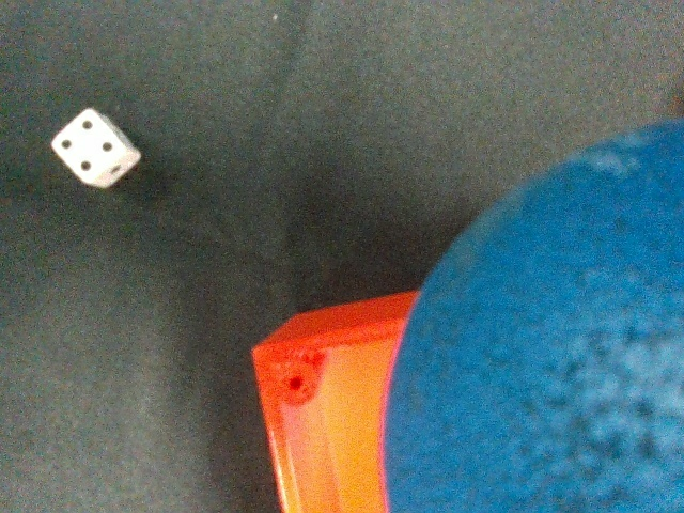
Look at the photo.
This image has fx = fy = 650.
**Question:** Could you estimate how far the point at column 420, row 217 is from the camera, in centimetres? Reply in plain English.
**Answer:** The depth of the point at column 420, row 217 is 20.5 cm.

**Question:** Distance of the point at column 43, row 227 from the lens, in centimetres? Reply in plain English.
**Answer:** The camera sees the point at column 43, row 227 at a depth of 20.7 cm.

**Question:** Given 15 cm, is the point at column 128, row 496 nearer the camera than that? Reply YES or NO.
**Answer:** NO

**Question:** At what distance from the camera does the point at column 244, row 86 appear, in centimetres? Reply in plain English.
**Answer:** The range from the camera to the point at column 244, row 86 is 20.6 cm.

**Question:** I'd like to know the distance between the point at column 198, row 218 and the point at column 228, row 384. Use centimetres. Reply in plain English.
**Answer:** The point at column 228, row 384 lies at a distance from the point at column 198, row 218 of about 5.3 cm.

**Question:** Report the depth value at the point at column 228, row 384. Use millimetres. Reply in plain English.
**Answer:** Relative to the camera, the point at column 228, row 384 sits at a depth of 206 mm.

